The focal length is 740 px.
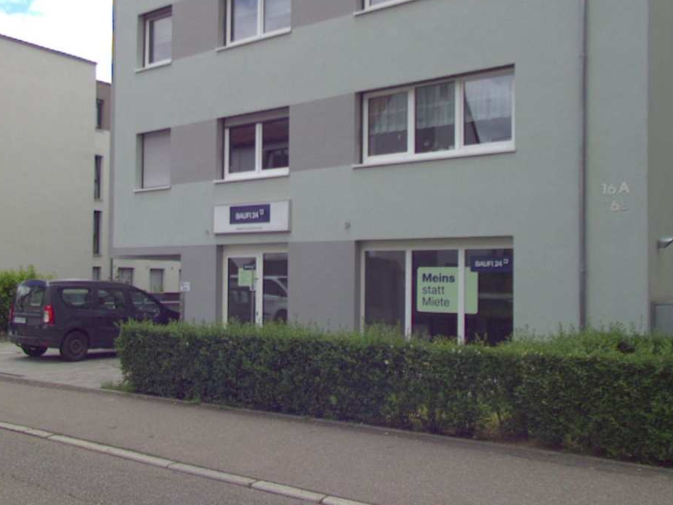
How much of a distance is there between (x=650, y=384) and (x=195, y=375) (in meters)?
5.20

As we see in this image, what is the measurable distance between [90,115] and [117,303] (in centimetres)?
1270

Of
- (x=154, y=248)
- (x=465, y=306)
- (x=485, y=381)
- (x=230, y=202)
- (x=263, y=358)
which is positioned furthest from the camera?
(x=154, y=248)

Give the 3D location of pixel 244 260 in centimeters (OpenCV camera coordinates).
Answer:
(-217, 18, 1724)

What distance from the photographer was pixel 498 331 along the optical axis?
1730 cm

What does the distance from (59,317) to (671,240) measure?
34.4 feet

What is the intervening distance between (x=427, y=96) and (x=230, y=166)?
459cm

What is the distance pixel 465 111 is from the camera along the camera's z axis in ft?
42.3

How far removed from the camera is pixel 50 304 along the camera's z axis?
13810mm

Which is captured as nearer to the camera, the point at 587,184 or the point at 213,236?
the point at 587,184

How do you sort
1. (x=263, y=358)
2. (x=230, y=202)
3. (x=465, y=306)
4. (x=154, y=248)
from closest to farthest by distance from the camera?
(x=263, y=358) < (x=465, y=306) < (x=230, y=202) < (x=154, y=248)

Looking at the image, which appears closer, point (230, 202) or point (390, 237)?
point (390, 237)

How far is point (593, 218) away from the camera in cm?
1146

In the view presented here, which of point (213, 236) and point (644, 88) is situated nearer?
point (644, 88)

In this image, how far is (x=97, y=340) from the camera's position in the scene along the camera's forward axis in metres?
14.5

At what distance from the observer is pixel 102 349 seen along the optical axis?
48.7ft

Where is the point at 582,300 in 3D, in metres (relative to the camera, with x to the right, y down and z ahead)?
(3.55, 0.68, 11.50)

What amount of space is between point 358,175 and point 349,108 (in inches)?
49.1

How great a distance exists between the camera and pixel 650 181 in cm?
1107

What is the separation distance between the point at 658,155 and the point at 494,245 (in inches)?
103

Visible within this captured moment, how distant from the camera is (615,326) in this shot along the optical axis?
36.9 ft

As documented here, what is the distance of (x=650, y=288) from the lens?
11024mm

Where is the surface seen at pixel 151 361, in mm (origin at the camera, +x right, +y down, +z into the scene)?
(-2489, 1429, 9741)
